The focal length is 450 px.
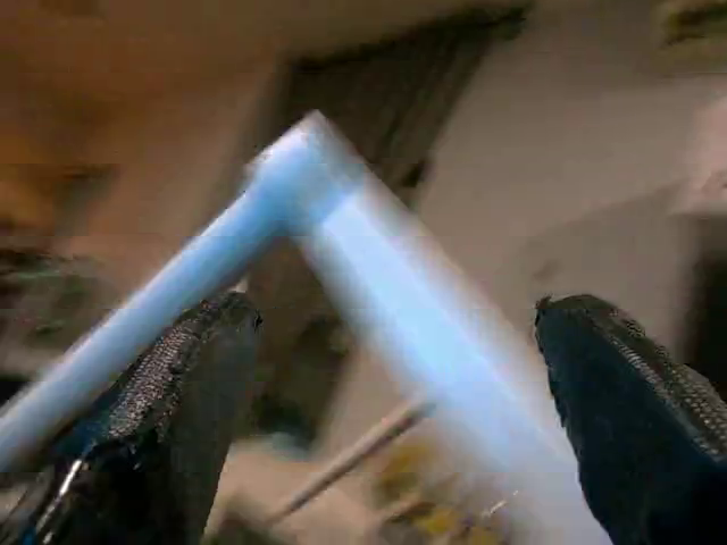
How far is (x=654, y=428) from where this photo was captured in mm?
60

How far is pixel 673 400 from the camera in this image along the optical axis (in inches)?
2.29

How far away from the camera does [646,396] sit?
6.1 centimetres

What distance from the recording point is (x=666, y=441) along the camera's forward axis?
0.058 metres

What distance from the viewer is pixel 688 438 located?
5.5 centimetres

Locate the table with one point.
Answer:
(341, 244)
